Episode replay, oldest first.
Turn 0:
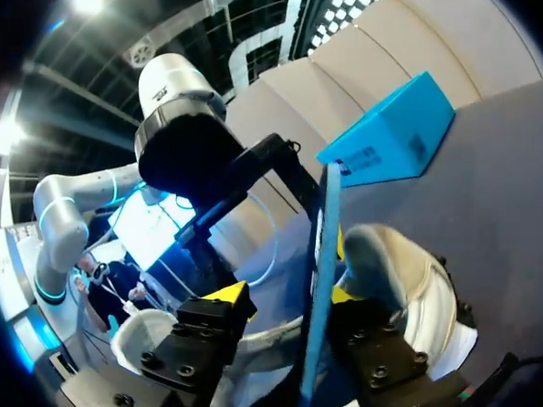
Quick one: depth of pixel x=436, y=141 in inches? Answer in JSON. {"result_in": 11.0}
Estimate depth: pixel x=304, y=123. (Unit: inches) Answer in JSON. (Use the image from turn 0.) {"result_in": 67.2}
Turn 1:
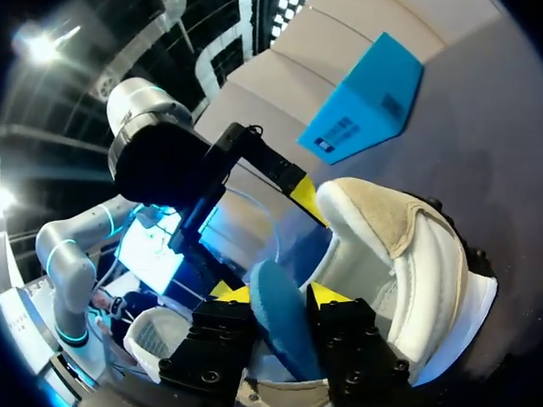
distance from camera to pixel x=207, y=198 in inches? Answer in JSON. {"result_in": 6.4}
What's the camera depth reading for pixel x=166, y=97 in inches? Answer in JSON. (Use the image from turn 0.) {"result_in": 6.0}
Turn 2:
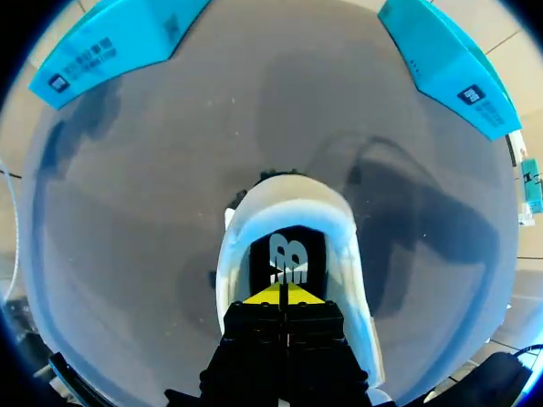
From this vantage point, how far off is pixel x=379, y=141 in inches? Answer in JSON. {"result_in": 7.8}
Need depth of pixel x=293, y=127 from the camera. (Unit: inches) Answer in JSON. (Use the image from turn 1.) {"result_in": 67.5}
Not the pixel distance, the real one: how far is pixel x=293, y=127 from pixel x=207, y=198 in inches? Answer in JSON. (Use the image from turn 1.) {"result_in": 68.1}
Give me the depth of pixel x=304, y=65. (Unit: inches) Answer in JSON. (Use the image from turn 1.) {"result_in": 71.3}
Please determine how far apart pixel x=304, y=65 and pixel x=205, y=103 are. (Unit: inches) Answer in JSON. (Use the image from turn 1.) {"result_in": 174.7}
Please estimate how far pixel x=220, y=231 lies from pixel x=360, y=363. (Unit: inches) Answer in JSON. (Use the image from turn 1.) {"result_in": 76.0}
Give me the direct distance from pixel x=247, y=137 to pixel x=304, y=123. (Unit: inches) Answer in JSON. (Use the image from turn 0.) {"result_in": 22.1}
